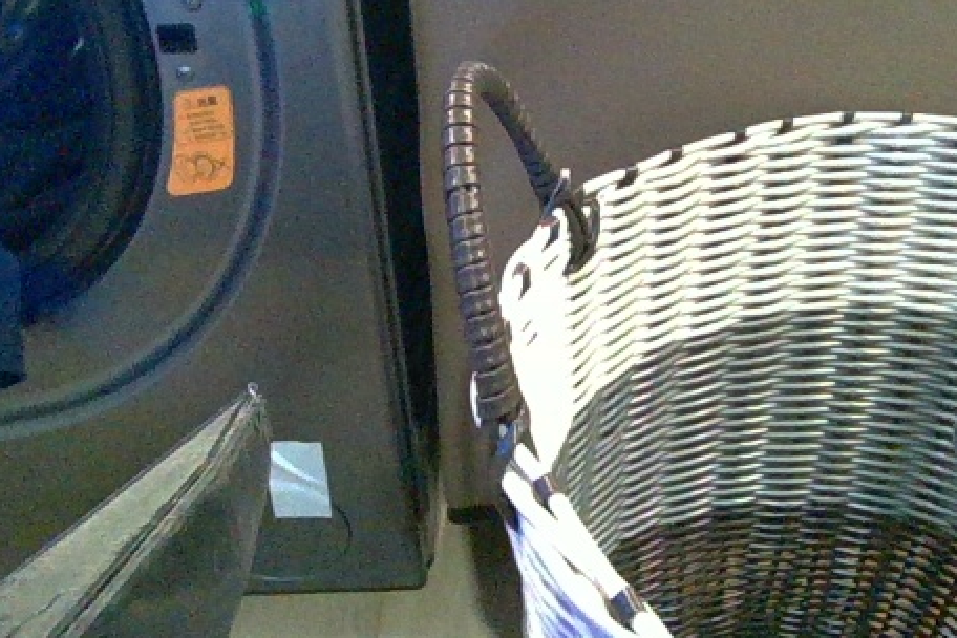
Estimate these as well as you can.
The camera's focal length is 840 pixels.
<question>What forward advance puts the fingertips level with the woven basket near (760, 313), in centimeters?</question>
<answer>Approx. 29.3 cm.</answer>
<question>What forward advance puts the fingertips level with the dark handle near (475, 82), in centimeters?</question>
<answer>Approx. 16.0 cm.</answer>
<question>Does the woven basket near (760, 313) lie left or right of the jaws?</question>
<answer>It's right for the woven basket near (760, 313).</answer>
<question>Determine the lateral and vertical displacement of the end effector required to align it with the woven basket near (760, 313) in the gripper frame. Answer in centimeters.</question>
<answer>To line the gripper up with the woven basket near (760, 313) in its own frame, it should move 11.9 cm to the right and 19.9 cm down.</answer>
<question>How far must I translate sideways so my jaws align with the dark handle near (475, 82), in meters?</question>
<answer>Roughly 0.023 m to the left for the dark handle near (475, 82).</answer>
